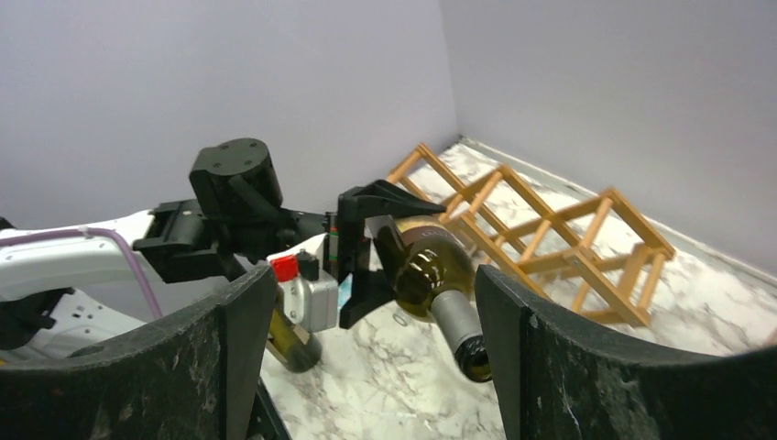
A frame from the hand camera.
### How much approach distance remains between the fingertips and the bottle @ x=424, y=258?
About 102 millimeters.

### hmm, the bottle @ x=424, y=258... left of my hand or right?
Right.

